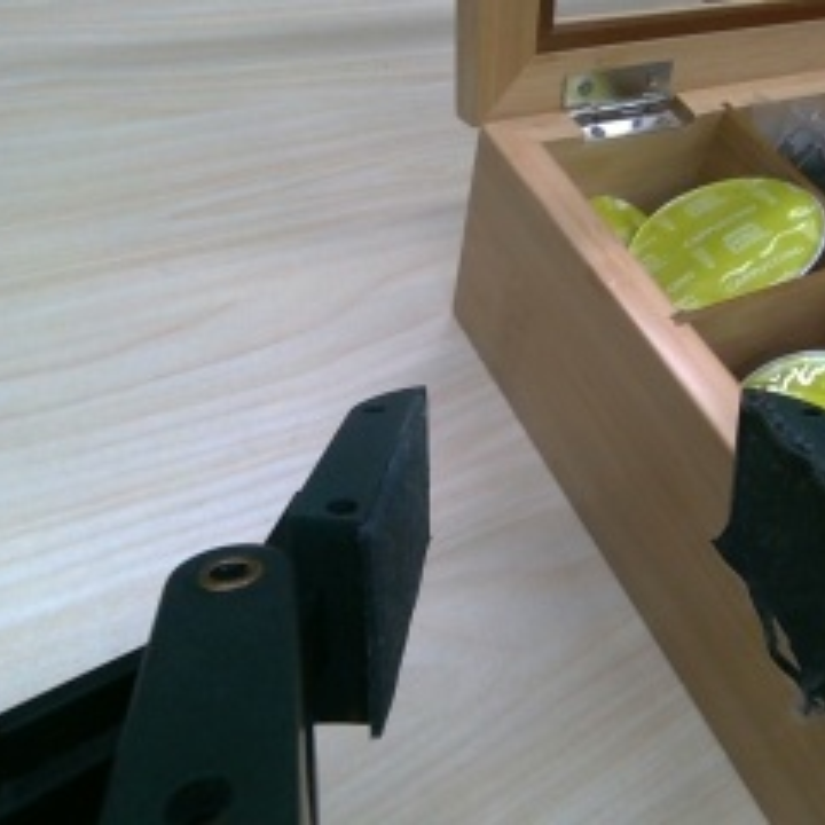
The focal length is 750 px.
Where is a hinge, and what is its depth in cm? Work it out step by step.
Position in the image: (623, 104)
Endpoints: (622, 66), (631, 131)
Size in pixels = √((631 − 622)² + (131 − 66)²) = 66 px
Physical size ≈ 1.9 cm
Depth = focal length × physical size ÷ size in pixels = 750 × 1.9 ÷ 66 = 21.6 cm
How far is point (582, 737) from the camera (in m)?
0.183
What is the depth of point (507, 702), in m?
0.185
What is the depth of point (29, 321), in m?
0.228
